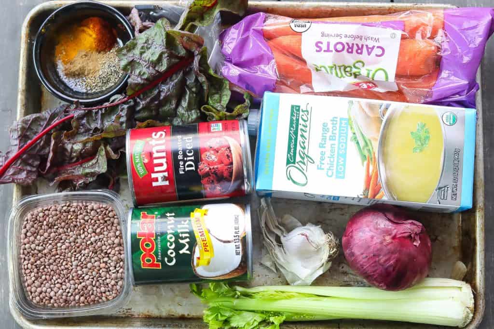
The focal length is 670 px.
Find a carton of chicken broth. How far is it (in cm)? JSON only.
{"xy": [365, 151], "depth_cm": 59.0}
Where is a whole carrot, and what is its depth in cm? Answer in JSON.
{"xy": [409, 19], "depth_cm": 61.7}
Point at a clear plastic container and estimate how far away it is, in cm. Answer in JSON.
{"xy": [16, 255], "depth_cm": 62.7}
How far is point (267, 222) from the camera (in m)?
0.639
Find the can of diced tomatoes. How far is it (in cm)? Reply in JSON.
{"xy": [189, 162], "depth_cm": 58.7}
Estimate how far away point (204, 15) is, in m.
0.619
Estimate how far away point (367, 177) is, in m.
0.588
